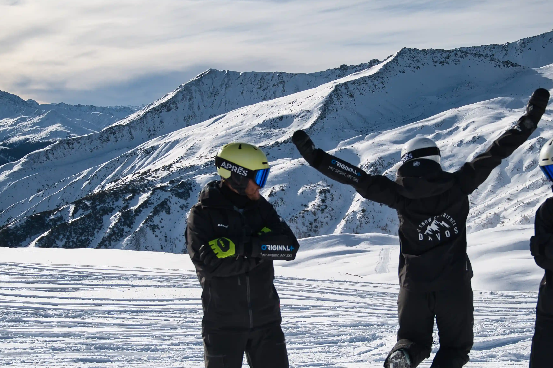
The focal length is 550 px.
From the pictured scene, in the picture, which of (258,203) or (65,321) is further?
(65,321)

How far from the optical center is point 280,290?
475 inches

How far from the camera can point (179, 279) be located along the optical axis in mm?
12768

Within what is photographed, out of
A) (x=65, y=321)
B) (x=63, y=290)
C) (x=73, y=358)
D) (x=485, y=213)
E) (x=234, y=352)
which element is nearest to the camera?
(x=234, y=352)

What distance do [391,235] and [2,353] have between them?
22.7 m

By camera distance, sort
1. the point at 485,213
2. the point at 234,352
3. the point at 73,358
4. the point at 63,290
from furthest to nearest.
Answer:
the point at 485,213
the point at 63,290
the point at 73,358
the point at 234,352

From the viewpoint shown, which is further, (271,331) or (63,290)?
(63,290)

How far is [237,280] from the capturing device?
3651mm

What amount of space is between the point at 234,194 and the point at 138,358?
4185 mm

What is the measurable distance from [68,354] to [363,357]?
3.82m

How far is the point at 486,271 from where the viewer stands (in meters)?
15.1

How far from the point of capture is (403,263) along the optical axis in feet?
14.3

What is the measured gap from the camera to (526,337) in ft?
25.9

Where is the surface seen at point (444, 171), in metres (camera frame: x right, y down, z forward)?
(1.21, -0.08, 3.84)

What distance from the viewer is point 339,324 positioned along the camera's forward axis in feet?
29.9

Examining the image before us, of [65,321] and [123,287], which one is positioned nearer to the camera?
[65,321]

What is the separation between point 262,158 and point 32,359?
15.5ft

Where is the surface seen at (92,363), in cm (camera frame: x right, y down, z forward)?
(-222, 220, 682)

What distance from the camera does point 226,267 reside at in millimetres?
3527

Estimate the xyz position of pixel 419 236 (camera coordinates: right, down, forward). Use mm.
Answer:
(1118, 413, 4151)

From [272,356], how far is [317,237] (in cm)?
2084

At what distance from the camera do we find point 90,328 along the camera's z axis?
334 inches

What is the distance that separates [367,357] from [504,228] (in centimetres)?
1695
